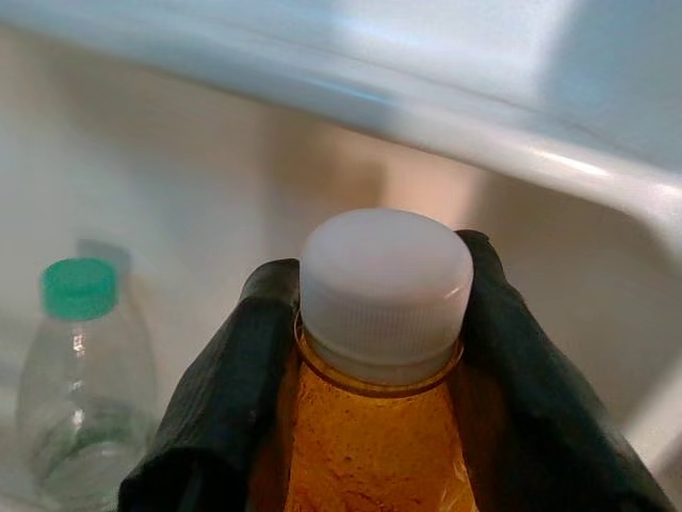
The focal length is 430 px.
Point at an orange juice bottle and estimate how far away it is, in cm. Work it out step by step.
Position in the image: (387, 274)
Endpoints: (303, 360), (456, 360)
Span in pixels = 456 − 303 = 153 px
Real span ≈ 2.5 cm
Depth = focal length × real span / span in pixels = 430 × 2.5 / 153 = 7.0 cm
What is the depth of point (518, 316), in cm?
6.8
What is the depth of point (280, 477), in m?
0.065
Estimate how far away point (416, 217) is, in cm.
8.1
